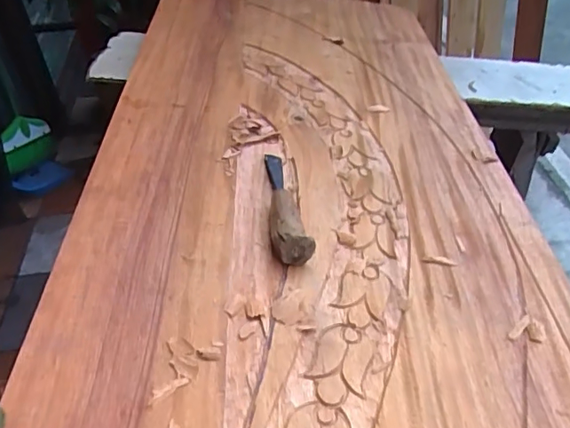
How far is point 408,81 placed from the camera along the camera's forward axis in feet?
3.098

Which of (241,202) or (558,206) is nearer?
(241,202)

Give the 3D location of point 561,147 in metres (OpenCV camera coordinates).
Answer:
(1.310, -0.313, 2.409)

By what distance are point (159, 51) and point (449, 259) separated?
61.1 cm

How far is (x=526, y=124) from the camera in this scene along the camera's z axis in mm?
1084

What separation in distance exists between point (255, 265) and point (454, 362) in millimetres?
230

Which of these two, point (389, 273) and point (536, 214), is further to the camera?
point (536, 214)

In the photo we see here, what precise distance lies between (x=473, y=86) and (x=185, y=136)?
24.21 inches

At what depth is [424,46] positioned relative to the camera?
1.064m

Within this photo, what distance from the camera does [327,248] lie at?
603 millimetres

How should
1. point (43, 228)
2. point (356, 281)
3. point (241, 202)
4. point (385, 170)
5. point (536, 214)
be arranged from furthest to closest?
point (536, 214), point (43, 228), point (385, 170), point (241, 202), point (356, 281)

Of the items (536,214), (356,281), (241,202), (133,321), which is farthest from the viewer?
(536,214)

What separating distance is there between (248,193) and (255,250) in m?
0.101

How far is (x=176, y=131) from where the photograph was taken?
738 millimetres

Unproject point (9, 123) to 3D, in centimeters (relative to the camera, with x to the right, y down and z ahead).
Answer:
(-100.1, -32.7, 184.7)

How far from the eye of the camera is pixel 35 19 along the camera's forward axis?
2.020m

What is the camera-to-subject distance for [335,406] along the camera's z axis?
45.8 centimetres

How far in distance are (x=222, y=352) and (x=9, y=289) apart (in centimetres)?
144.6

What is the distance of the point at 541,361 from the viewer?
520mm

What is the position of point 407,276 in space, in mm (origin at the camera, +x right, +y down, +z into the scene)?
(142, 72, 586)

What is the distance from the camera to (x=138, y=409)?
0.433 m

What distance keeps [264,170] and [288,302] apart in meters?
0.230

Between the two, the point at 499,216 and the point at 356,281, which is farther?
the point at 499,216
